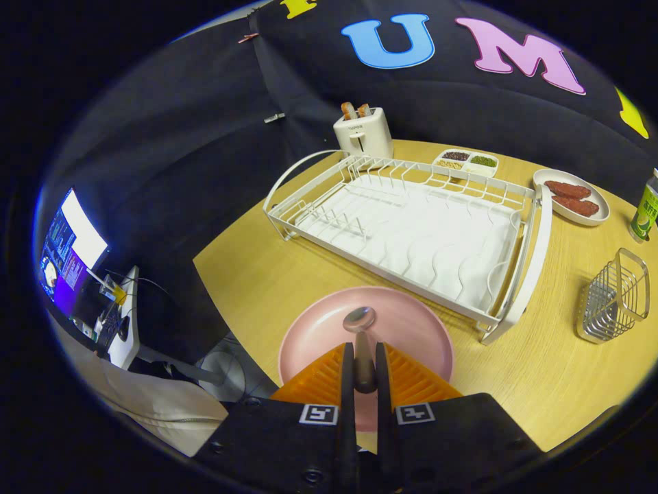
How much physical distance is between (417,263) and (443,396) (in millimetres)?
235

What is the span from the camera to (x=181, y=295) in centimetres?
88.1

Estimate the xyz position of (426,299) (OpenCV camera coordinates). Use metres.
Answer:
(0.118, 0.074, 0.250)

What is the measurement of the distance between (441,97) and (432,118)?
0.315 ft

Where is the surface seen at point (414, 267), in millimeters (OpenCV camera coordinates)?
(114, 31, 285)

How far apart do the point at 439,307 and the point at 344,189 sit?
0.356m

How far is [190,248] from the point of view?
847 mm

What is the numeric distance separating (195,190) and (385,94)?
0.815 meters

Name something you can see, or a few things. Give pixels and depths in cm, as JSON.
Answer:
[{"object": "pink plate", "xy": [327, 329], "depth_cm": 25.4}, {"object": "spoon", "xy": [360, 322], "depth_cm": 23.5}]

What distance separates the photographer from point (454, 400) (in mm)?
57

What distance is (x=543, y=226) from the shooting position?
4.56 inches

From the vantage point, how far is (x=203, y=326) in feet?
3.250

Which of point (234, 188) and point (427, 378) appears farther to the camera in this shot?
point (234, 188)

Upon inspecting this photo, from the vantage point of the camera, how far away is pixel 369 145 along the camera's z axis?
1.494 ft

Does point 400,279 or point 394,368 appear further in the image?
point 400,279

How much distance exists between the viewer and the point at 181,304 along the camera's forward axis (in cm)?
89.0

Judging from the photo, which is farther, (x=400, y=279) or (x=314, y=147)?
(x=314, y=147)

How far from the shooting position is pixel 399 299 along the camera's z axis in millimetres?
239
